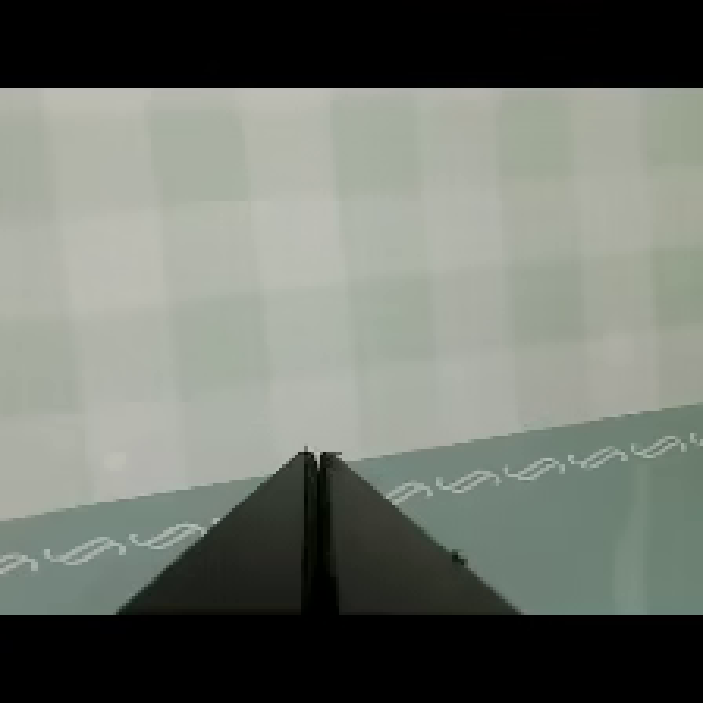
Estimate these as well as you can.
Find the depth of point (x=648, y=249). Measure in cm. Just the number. 37.2
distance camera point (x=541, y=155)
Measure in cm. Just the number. 35.2
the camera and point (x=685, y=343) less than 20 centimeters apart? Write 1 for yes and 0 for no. 0
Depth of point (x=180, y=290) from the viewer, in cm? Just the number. 31.6
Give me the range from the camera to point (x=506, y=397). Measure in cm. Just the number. 35.9
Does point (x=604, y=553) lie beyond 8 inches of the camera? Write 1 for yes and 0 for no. 1
